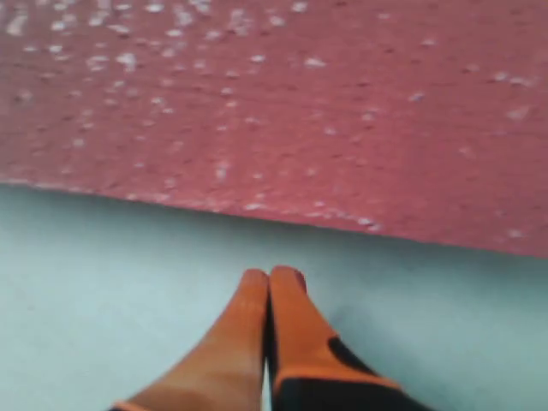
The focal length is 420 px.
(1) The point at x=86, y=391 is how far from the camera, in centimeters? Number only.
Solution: 16.5
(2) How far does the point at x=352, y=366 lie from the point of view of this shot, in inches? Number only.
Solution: 2.8
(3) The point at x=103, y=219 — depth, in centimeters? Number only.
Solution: 16.5
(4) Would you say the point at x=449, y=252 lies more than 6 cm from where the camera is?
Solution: yes
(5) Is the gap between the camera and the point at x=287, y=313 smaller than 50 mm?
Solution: no
